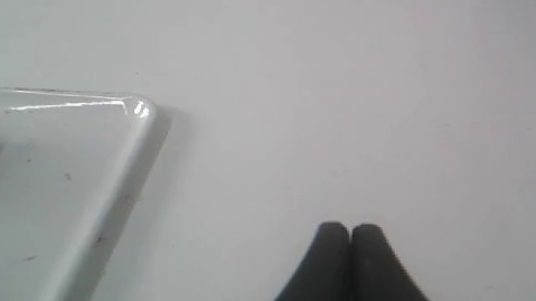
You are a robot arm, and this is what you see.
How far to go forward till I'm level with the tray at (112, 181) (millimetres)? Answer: roughly 241 mm
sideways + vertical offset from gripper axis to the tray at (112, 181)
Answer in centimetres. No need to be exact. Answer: left 16 cm, down 10 cm
